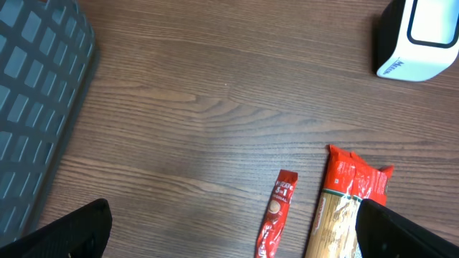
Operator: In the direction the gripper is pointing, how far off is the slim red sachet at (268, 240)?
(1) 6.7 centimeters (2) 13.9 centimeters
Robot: 2
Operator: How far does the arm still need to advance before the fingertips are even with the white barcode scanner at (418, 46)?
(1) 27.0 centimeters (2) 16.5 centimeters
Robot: 1
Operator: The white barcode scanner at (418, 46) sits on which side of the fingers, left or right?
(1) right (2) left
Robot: 1
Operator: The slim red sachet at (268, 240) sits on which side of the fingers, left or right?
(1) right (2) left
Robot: 1
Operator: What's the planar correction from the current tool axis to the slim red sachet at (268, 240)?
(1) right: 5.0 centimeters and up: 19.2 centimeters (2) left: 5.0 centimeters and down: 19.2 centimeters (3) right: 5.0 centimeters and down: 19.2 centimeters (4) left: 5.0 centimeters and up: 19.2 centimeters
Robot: 3
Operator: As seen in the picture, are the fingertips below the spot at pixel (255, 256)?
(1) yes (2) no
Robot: 2
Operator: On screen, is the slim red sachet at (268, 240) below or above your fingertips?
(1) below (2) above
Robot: 1
